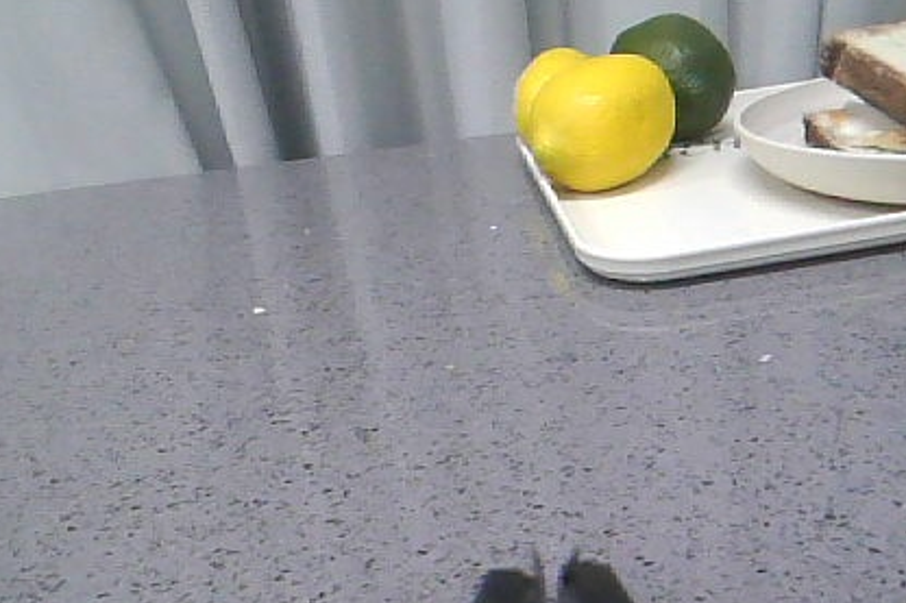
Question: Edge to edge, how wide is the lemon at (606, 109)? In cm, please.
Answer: 7.1 cm.

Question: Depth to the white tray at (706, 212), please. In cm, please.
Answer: 49.0 cm.

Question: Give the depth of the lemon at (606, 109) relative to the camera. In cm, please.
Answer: 50.5 cm.

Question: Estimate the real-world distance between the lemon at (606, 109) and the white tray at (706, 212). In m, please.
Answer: 0.069 m.

